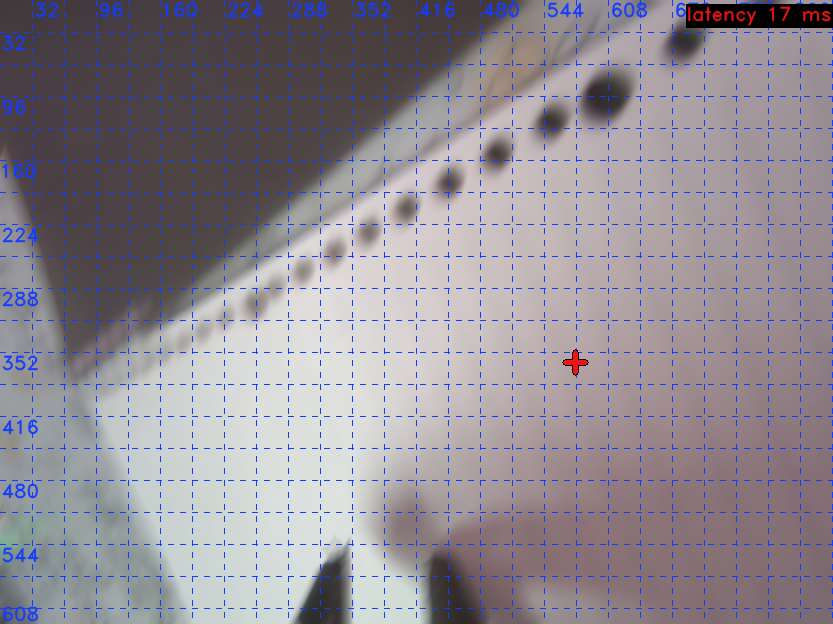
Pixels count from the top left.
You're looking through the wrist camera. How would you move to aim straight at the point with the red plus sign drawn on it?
1.3 inches right, then 2.0 inches up
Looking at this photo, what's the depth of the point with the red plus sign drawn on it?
Roughly 3.0 inches
